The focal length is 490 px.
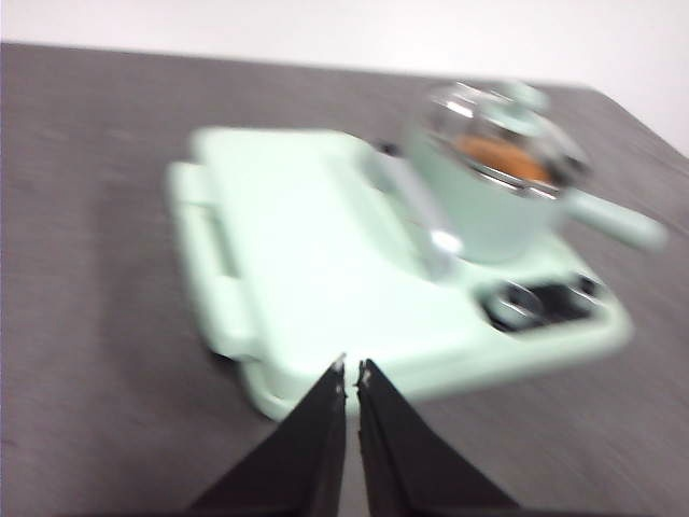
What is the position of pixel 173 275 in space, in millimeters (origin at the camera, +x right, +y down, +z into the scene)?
(-153, 14, 421)

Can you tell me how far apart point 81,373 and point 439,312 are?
0.25 m

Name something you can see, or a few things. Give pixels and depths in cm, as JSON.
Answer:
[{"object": "potato", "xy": [502, 157], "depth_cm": 42.9}]

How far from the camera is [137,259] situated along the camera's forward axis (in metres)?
0.42

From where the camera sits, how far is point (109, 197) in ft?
1.52

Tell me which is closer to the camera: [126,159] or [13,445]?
[13,445]

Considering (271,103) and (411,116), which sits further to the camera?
(411,116)

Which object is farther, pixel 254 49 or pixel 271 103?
pixel 254 49

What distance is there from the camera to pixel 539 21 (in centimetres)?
89.4

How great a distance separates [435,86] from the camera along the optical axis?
0.84 metres

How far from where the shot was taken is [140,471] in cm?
30.8

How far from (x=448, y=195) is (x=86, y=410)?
313mm

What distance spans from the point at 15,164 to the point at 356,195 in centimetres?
32.6

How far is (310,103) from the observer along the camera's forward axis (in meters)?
0.69

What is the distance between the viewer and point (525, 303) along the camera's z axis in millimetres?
399

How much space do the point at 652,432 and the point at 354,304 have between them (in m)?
0.31

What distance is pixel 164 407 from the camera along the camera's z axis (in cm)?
33.9

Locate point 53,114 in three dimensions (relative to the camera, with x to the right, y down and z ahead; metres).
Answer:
(-0.321, -0.155, 0.526)
